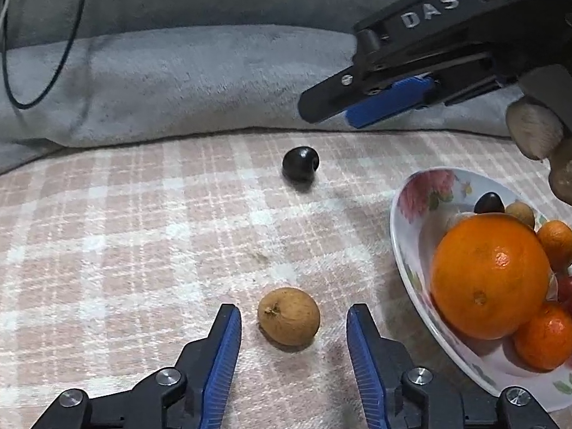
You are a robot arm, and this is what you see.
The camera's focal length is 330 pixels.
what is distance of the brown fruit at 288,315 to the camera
13.5 cm
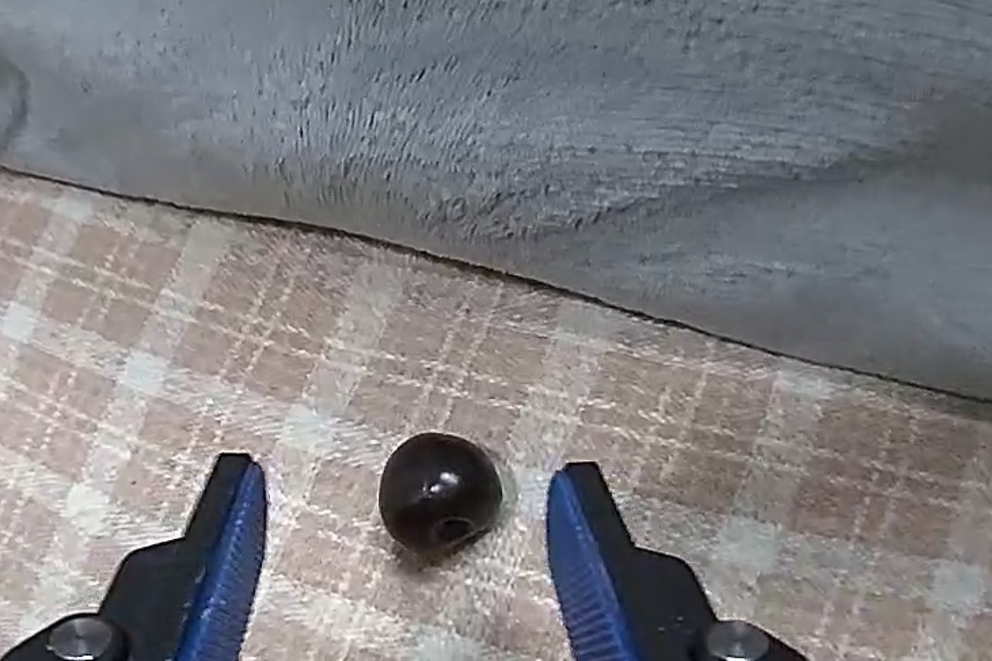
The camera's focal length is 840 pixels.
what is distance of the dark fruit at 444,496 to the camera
14.9 cm
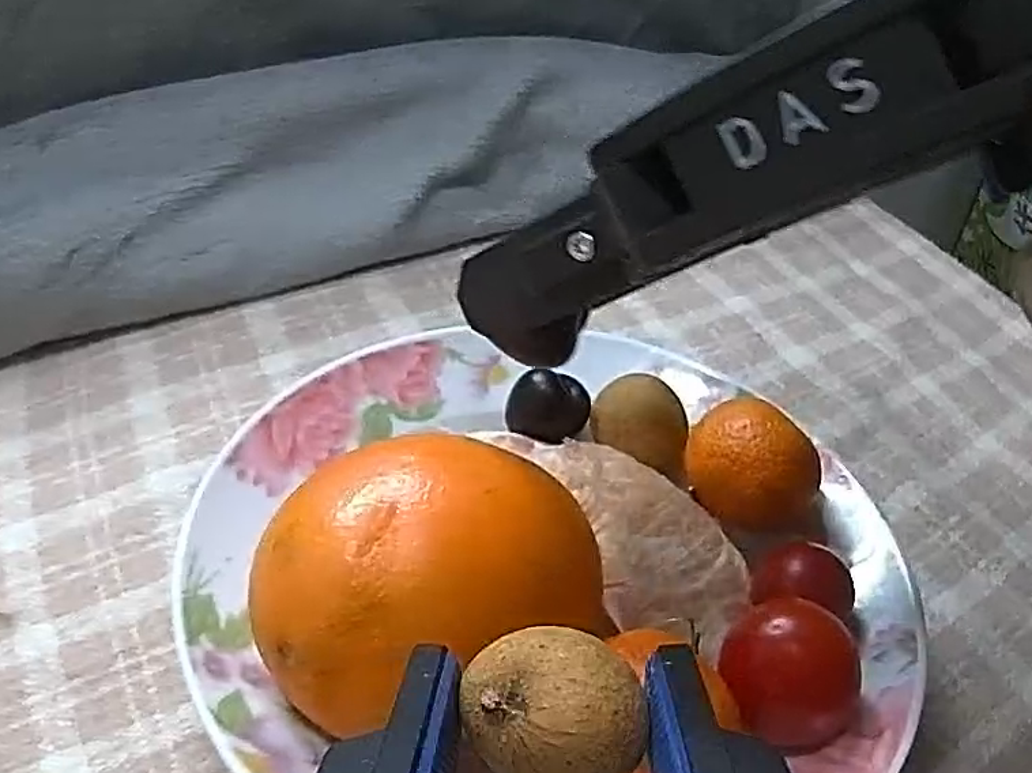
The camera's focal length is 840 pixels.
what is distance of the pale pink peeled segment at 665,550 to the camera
20.1 cm
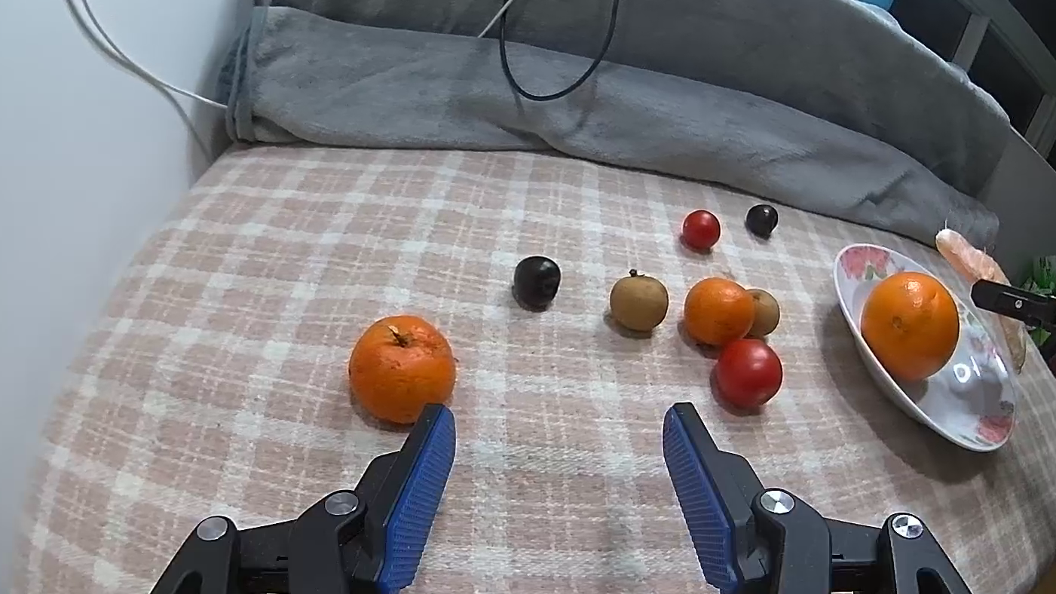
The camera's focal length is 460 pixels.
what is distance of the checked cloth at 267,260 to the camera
20.8 cm
